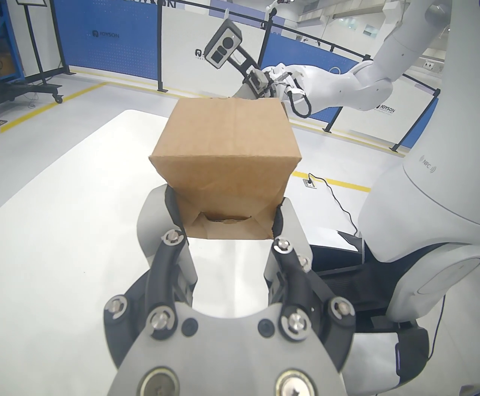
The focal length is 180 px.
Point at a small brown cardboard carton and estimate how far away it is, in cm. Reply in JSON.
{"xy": [229, 156], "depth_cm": 8.6}
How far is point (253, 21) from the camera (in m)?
2.249
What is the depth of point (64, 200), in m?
0.329
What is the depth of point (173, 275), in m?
0.075
